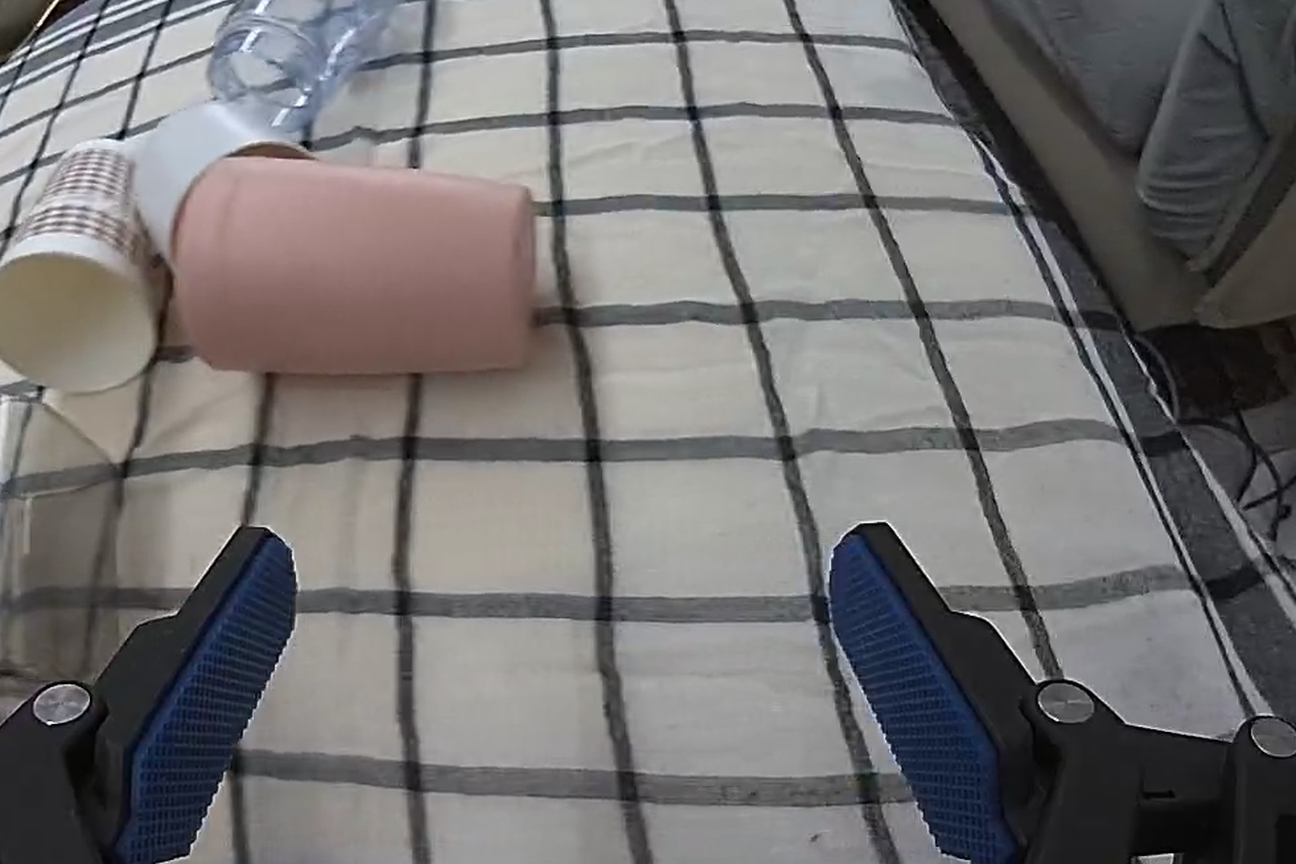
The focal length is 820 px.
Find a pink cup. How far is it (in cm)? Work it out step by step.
Pixel: (303, 267)
Edge pixels: (349, 373), (357, 167)
Apparent size = √((357 - 349)² + (373 - 167)²) = 206 px
Actual size ≈ 6.3 cm
Depth = focal length × actual size / apparent size = 820 × 6.3 / 206 = 25.1 cm
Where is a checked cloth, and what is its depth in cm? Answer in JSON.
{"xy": [567, 834], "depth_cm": 18.1}
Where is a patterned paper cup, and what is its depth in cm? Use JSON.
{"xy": [69, 297], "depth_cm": 25.5}
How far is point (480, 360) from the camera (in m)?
0.244
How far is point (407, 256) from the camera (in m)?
0.229
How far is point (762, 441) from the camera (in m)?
0.241
